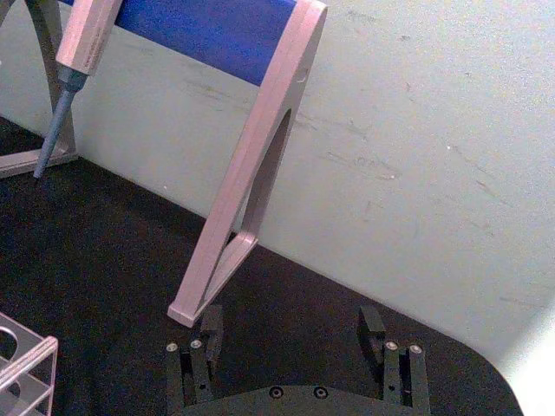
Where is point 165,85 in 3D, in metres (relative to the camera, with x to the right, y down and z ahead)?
(-0.137, -0.153, 0.424)

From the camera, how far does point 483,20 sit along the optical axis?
31.4cm

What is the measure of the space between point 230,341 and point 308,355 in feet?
0.243

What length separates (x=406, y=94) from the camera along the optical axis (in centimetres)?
35.1

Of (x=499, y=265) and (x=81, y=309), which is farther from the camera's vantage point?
(x=499, y=265)

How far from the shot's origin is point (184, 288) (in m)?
0.291

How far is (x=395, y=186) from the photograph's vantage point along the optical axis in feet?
1.259

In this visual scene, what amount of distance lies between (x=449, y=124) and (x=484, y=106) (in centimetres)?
3.4

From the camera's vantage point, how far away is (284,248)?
443 millimetres

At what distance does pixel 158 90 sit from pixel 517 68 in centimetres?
39.2

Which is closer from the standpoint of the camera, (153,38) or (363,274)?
(153,38)

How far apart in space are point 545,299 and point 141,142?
0.525m

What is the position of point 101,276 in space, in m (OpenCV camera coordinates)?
(-0.160, 0.063, 0.313)

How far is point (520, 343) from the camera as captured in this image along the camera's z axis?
1.310 feet

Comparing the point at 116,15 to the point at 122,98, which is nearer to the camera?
the point at 116,15

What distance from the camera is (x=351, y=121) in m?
0.374

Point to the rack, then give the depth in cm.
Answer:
(30, 360), 15.2 cm

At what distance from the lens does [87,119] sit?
0.471m
